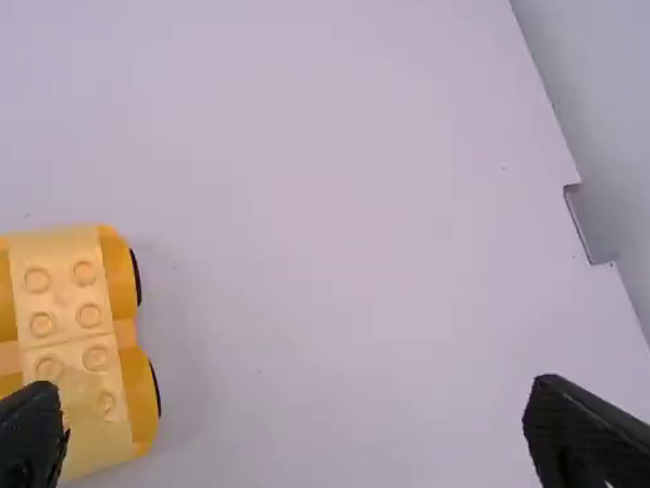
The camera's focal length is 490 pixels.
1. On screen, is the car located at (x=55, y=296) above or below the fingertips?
above
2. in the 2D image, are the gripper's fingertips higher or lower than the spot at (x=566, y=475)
higher
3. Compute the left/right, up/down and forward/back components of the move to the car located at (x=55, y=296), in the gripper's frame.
left 8.7 cm, down 2.6 cm, forward 7.6 cm
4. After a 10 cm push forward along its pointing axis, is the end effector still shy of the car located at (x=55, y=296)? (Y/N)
N
